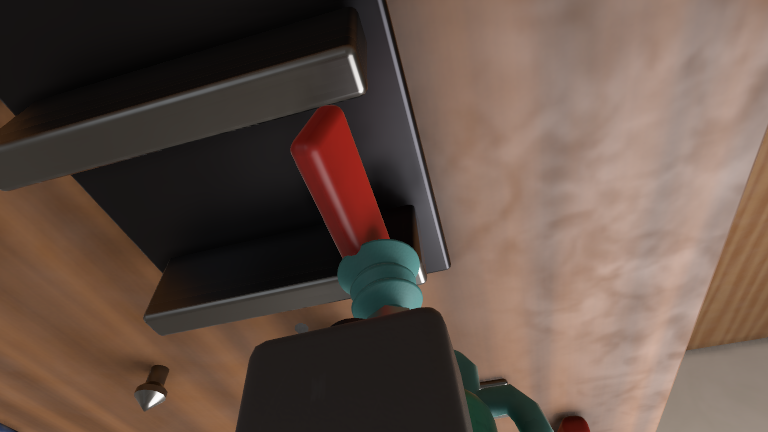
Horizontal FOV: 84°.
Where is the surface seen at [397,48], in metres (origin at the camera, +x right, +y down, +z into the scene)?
(0.005, -0.061, 0.156)

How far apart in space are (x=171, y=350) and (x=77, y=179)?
147 millimetres

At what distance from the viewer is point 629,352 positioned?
1.018 feet

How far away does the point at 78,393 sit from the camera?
1.058 feet

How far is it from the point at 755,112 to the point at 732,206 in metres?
0.06

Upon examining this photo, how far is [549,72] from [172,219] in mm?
178

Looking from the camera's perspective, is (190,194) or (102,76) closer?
(102,76)

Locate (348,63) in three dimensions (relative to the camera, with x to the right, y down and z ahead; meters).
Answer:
(-0.010, -0.042, 0.119)

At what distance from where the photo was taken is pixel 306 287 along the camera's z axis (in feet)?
0.60

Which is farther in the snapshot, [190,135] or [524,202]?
[524,202]

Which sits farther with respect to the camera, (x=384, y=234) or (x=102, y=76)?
(x=102, y=76)

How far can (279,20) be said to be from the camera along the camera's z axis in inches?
5.76

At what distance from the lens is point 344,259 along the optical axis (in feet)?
0.40

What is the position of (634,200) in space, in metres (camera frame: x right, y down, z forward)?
(0.125, -0.008, 0.215)

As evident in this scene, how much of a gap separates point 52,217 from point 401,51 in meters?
0.18

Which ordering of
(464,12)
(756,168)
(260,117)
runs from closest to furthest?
(260,117), (464,12), (756,168)

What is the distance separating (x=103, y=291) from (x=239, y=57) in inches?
7.30

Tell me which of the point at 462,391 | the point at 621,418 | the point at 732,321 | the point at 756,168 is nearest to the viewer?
the point at 462,391

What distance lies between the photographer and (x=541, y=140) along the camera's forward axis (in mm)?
190

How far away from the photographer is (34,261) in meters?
0.23

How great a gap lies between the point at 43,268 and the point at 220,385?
14.6cm

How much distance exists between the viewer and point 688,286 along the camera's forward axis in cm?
26.2

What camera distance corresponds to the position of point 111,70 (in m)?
0.16
